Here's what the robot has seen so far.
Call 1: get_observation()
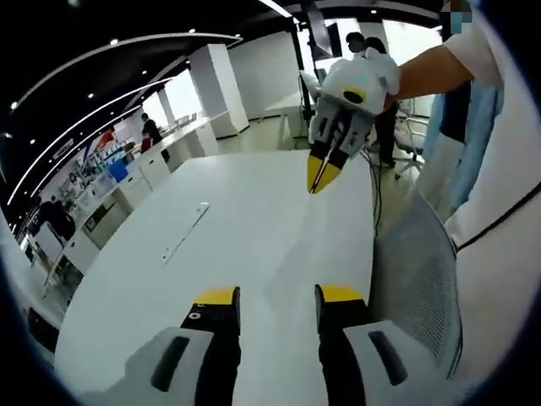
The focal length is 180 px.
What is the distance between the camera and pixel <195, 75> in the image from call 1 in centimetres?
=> The camera is separated from pixel <195, 75> in the image from call 1 by 315.6 cm.
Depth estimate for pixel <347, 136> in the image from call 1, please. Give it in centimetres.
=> Pixel <347, 136> in the image from call 1 has a depth from the camera of 20.6 cm.
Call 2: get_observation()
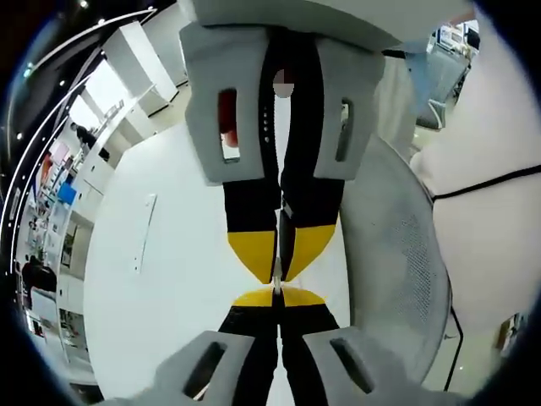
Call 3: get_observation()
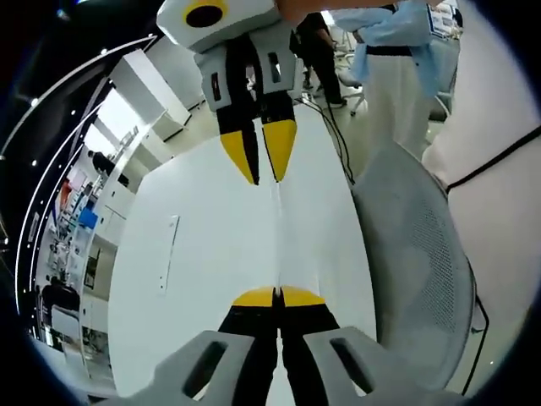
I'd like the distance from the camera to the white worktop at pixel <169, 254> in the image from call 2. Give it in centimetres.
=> The white worktop at pixel <169, 254> in the image from call 2 is at a depth of 41.2 cm.
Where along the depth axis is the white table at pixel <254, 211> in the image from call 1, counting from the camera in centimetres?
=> The z-distance from the camera to the white table at pixel <254, 211> in the image from call 1 is 57.5 cm.
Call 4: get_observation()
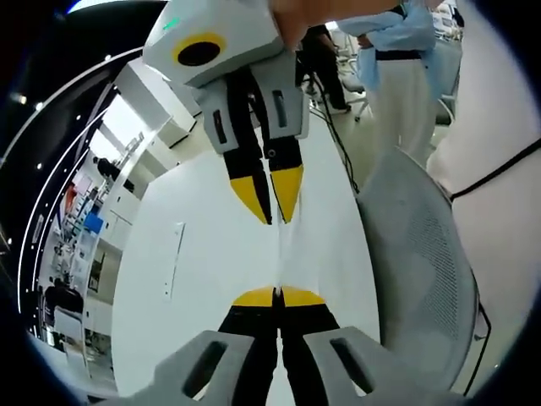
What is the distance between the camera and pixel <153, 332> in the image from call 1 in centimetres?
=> Measured from the camera, pixel <153, 332> in the image from call 1 is 28.9 cm away.
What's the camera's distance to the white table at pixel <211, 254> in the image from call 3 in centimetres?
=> The white table at pixel <211, 254> in the image from call 3 lies at roughly 45.2 cm from the camera.
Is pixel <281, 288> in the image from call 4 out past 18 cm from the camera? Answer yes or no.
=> no
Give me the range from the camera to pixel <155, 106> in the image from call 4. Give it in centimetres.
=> The distance from the camera to pixel <155, 106> in the image from call 4 is 278.3 cm.
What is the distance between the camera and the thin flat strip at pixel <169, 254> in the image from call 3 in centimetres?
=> Looking through the camera, the thin flat strip at pixel <169, 254> in the image from call 3 is about 51.4 cm away.
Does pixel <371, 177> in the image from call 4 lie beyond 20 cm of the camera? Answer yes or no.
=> yes
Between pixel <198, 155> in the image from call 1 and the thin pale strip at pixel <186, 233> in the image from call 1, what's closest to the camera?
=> Measured from the camera, the closer of pixel <198, 155> in the image from call 1 and the thin pale strip at pixel <186, 233> in the image from call 1 is the thin pale strip at pixel <186, 233> in the image from call 1.
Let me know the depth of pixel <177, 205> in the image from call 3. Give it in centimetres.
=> The distance between the lens and pixel <177, 205> in the image from call 3 is 63.3 cm.
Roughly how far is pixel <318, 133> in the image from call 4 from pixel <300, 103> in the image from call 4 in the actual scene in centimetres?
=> The estimated distance from pixel <300, 103> in the image from call 4 to pixel <318, 133> in the image from call 4 is 52.5 cm.
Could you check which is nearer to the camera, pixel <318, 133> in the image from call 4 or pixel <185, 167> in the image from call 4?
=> From the camera's viewpoint, the closer of pixel <318, 133> in the image from call 4 and pixel <185, 167> in the image from call 4 is pixel <318, 133> in the image from call 4.
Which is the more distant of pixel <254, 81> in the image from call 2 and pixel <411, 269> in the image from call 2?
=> Of pixel <254, 81> in the image from call 2 and pixel <411, 269> in the image from call 2, the one with the larger depth is pixel <411, 269> in the image from call 2.
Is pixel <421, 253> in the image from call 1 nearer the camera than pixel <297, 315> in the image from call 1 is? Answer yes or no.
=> yes
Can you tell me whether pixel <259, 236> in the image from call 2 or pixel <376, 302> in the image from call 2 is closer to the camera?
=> Comparing pixel <259, 236> in the image from call 2 with pixel <376, 302> in the image from call 2, the nearer to the camera is pixel <259, 236> in the image from call 2.
